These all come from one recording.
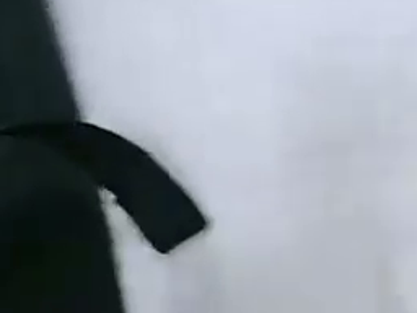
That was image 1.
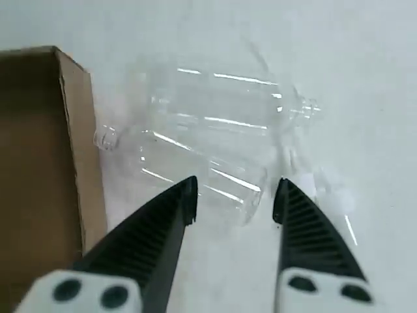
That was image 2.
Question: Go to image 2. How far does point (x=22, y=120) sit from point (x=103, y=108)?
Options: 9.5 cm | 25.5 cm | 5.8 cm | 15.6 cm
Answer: 5.8 cm

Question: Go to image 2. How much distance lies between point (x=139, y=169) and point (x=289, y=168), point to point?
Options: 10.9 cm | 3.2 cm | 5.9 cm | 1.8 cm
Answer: 10.9 cm

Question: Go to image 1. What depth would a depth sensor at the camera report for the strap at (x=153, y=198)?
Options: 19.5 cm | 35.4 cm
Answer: 19.5 cm

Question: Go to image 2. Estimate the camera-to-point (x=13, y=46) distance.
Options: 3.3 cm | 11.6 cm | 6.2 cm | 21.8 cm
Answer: 21.8 cm

